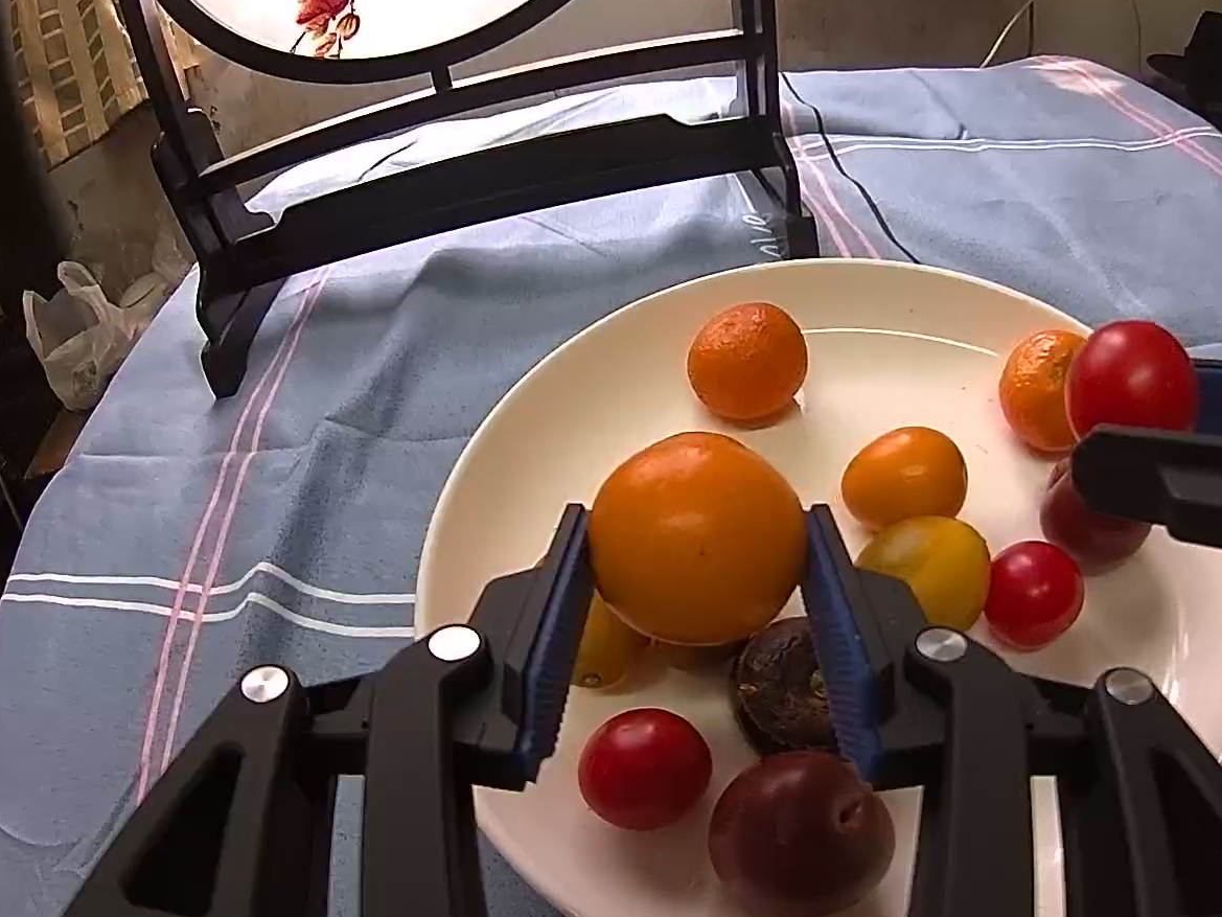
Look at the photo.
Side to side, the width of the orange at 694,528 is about 3.6 cm.
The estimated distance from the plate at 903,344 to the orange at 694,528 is 17.7 cm.
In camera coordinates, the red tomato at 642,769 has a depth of 12.4 cm.
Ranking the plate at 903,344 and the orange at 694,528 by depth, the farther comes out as the plate.
